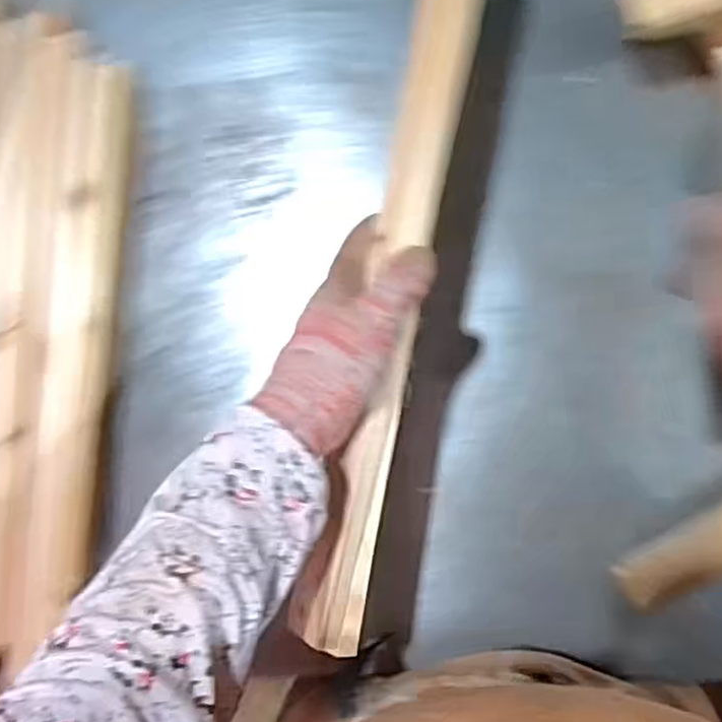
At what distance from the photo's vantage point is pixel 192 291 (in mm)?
593

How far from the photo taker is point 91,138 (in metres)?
0.569

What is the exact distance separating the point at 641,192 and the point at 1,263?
499 mm

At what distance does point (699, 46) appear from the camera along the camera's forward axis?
535mm

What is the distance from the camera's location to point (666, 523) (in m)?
0.530

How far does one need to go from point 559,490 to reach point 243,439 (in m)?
0.299

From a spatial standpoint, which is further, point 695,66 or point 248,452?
point 695,66

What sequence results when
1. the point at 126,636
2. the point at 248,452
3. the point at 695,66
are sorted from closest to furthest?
1. the point at 126,636
2. the point at 248,452
3. the point at 695,66

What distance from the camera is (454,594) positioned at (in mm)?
557

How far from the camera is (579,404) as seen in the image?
56.5cm

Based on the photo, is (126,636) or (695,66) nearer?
(126,636)

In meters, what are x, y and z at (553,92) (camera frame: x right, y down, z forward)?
(0.158, -0.216, 0.572)

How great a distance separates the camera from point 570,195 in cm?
57.1

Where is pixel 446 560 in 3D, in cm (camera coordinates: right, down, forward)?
(7.1, 16.4, 56.0)

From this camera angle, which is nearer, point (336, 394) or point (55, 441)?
point (336, 394)

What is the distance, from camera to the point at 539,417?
0.570 metres

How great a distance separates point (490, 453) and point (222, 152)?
12.83 inches

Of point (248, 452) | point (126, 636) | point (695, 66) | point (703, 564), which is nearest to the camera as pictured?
point (126, 636)

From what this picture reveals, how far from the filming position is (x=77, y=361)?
1.861 feet

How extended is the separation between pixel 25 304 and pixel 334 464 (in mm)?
289

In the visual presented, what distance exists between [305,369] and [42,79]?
1.107ft

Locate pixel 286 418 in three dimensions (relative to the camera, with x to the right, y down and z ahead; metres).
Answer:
(-0.038, 0.032, 0.381)

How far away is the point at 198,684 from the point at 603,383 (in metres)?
0.383
